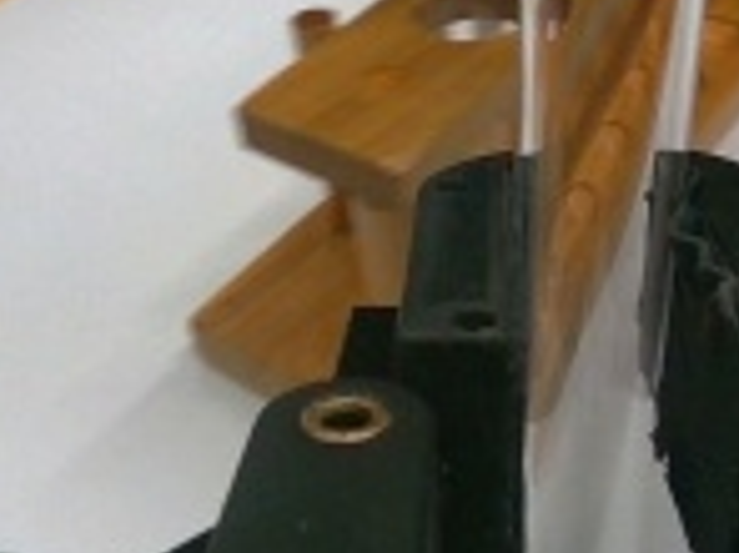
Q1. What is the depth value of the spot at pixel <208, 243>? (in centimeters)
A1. Roughly 28.9 centimeters.

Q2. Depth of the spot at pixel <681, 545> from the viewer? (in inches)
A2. Roughly 8.3 inches.

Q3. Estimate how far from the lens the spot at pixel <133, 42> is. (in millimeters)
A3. The camera is 361 millimeters from the spot at pixel <133, 42>.

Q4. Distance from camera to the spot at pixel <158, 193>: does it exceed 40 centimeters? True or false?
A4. False.

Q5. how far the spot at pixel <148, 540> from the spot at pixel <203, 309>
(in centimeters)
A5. That's roughly 5.2 centimeters.

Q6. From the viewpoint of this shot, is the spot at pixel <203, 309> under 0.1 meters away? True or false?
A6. False.

